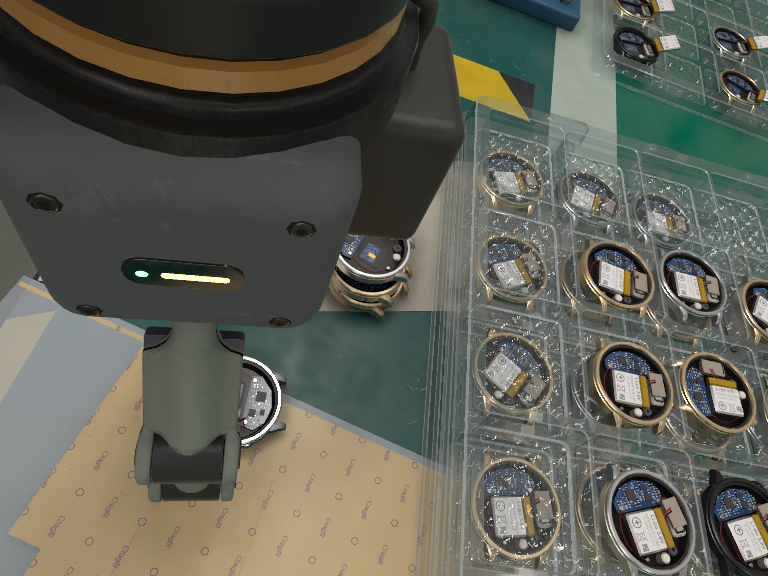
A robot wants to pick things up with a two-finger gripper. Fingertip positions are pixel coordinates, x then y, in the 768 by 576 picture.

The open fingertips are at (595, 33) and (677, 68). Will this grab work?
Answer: Yes

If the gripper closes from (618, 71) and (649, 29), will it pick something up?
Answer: No

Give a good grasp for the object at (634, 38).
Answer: [[601, 29], [672, 77]]

